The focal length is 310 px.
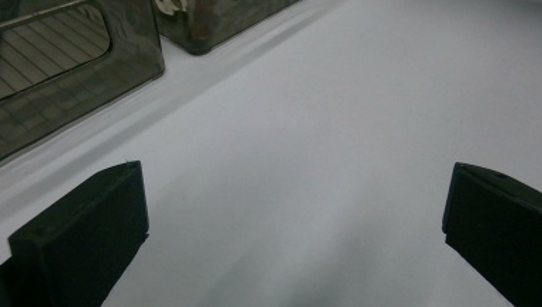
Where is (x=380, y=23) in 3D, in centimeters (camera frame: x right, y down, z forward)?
(10.2, -12.1, 28.3)

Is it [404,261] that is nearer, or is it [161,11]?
[404,261]

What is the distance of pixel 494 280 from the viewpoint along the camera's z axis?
0.239 ft

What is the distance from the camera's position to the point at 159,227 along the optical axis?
0.479ft

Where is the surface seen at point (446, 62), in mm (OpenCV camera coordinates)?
(145, -75, 252)

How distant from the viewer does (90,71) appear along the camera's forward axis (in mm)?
166

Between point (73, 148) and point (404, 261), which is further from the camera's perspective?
point (73, 148)

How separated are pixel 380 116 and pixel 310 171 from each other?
7.0 centimetres

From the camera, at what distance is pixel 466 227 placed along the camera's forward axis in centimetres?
8.0

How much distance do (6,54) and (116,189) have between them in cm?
21.6

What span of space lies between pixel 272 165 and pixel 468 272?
10.8 cm

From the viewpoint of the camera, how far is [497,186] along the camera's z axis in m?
0.07

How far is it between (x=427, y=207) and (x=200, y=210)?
119 millimetres

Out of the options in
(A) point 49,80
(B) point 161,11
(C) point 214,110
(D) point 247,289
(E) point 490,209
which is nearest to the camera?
(E) point 490,209

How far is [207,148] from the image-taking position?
6.99 inches

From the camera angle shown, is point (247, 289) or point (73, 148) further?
point (73, 148)

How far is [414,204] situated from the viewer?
0.538ft

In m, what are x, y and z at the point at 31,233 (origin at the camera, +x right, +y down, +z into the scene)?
(-0.042, 0.014, 0.052)

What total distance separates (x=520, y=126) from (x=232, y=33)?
0.22 metres

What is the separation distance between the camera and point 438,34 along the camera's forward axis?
0.914ft

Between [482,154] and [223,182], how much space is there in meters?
0.16

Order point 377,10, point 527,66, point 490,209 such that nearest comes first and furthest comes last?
point 490,209
point 527,66
point 377,10

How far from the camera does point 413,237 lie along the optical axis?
15.2 centimetres
